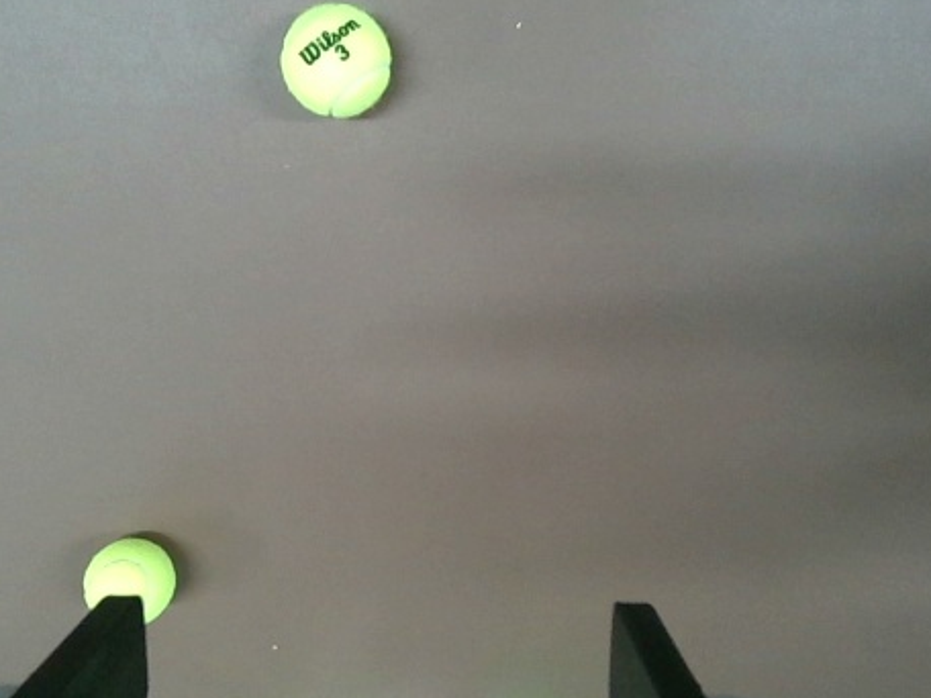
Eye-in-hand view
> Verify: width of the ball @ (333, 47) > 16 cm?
Nope.
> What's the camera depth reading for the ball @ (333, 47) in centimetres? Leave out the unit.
46.9
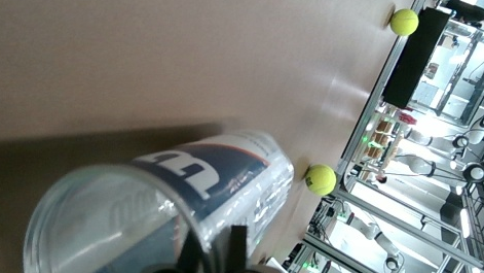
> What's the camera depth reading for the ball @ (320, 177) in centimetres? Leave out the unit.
86.0
